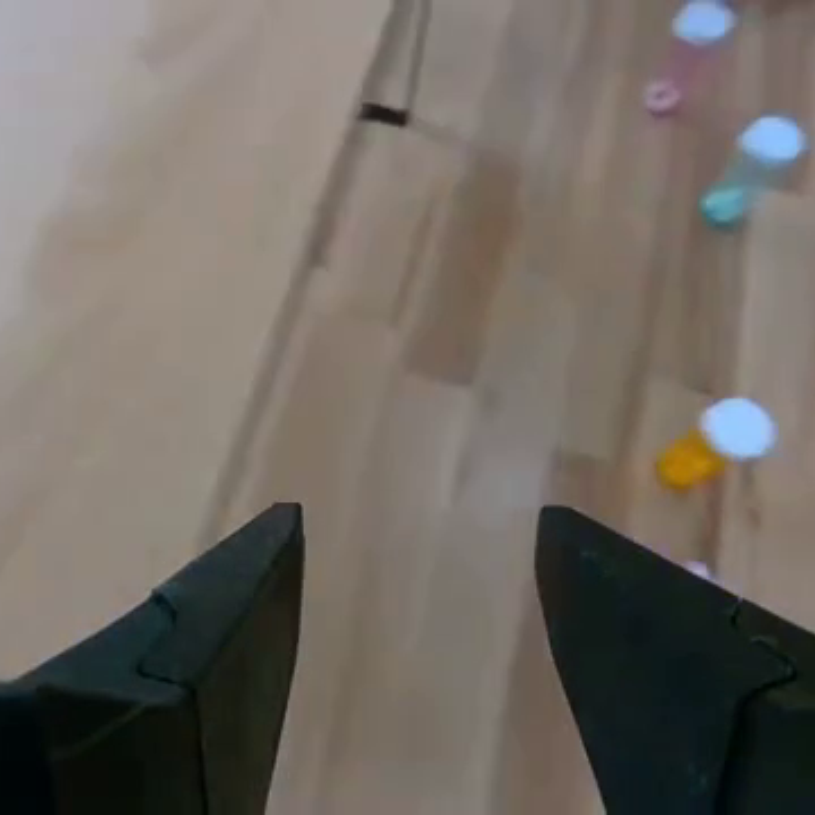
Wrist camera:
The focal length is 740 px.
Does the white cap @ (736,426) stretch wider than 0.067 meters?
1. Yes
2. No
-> 2
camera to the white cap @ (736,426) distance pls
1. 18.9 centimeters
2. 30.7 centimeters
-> 2
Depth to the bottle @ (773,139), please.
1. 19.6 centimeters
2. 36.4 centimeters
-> 2
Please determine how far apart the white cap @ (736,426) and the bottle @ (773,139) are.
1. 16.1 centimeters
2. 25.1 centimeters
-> 1
